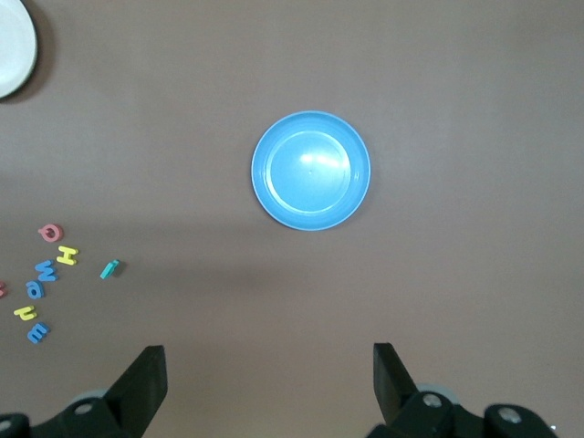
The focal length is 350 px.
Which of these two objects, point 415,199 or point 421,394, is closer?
point 421,394

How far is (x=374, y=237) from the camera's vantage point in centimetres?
61.7

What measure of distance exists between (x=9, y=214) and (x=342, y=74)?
64.5 centimetres

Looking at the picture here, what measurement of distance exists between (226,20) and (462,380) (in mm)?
757

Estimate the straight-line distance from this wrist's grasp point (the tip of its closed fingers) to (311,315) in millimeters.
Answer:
489

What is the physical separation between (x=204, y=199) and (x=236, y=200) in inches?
2.23

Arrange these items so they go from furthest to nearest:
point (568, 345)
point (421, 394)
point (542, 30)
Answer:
point (568, 345) > point (542, 30) > point (421, 394)

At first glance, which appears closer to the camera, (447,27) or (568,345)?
(447,27)

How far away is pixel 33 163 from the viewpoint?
0.624 metres

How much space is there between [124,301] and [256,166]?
13.86 inches

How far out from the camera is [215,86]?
59.7cm

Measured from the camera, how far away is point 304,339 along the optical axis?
0.644m

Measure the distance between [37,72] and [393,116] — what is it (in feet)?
2.023

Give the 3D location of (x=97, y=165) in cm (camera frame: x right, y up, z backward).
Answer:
(-34.8, 9.7, -62.0)

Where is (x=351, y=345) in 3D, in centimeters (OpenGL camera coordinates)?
(10.5, -22.8, -64.2)

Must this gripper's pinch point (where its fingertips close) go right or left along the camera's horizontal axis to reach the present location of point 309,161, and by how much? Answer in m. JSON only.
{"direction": "right", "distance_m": 0.038}

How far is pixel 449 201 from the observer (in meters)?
0.605

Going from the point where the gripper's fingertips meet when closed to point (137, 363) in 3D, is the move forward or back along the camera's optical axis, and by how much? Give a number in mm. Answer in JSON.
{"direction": "back", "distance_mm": 33}

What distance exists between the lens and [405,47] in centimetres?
57.9

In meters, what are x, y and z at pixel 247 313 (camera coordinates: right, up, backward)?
(-0.084, -0.169, -0.642)

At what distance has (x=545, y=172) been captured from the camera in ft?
1.947

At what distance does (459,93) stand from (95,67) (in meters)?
0.619

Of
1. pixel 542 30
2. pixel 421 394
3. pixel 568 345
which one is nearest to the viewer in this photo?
pixel 421 394

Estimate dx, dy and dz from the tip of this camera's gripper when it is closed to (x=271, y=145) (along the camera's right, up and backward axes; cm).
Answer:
(-2.7, 18.6, -43.1)

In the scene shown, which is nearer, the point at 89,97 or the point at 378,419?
the point at 89,97

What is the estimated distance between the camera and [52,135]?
0.617m

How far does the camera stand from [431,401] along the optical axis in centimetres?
10.3
